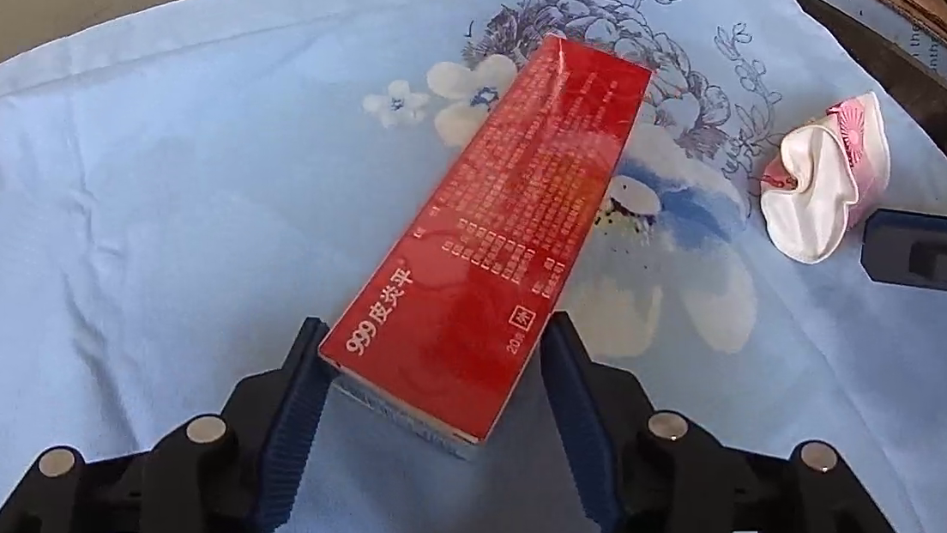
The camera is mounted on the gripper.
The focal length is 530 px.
**If a grasp were aimed at the exact centre of this view, on which side of the gripper would the blue floral cloth located at (106, 230) be, left or right?**
Left.

**Does dragging the blue floral cloth located at (106, 230) rightward take it away from the middle of the image?**
No.

